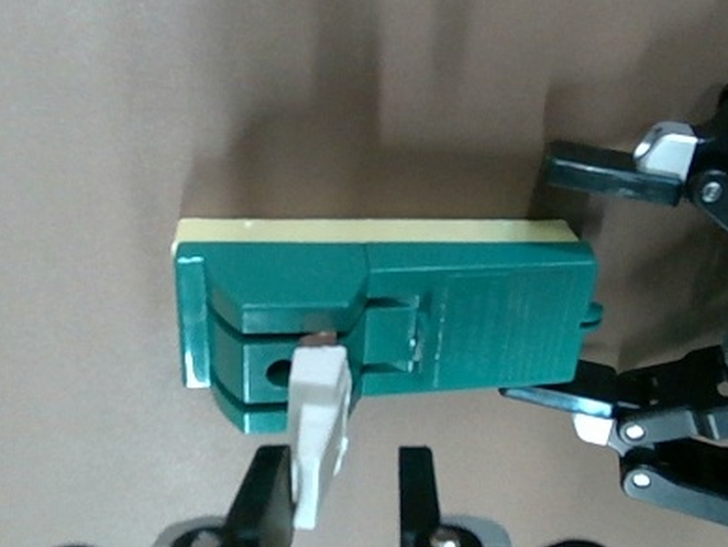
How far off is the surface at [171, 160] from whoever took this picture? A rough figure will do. ~0.20m
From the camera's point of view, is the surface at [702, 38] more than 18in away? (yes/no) No
